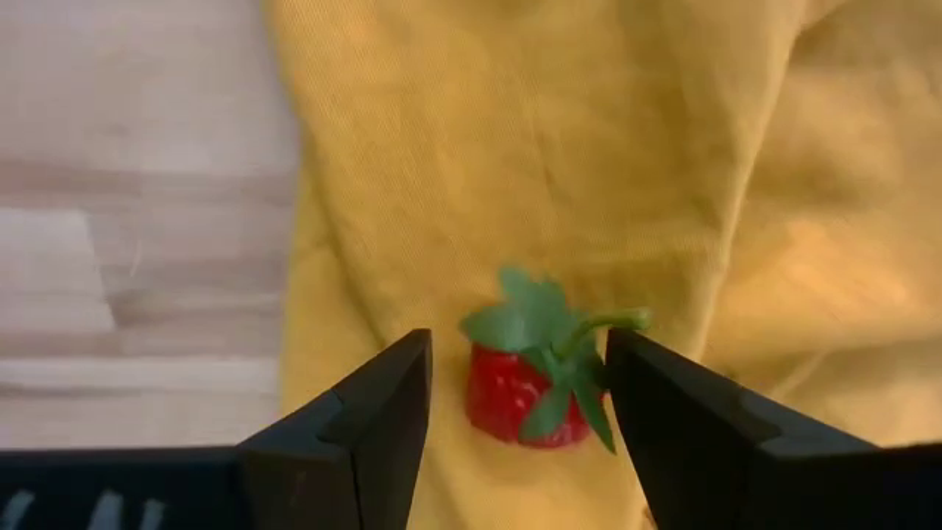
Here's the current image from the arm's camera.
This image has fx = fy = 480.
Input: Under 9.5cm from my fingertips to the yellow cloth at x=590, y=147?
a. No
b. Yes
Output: b.
